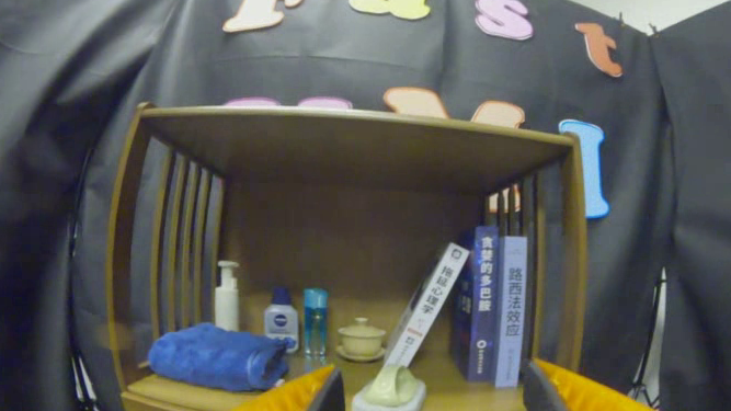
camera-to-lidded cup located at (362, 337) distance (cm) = 55.8
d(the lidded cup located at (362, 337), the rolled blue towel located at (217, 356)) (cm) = 25.2
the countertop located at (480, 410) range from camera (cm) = 35.1
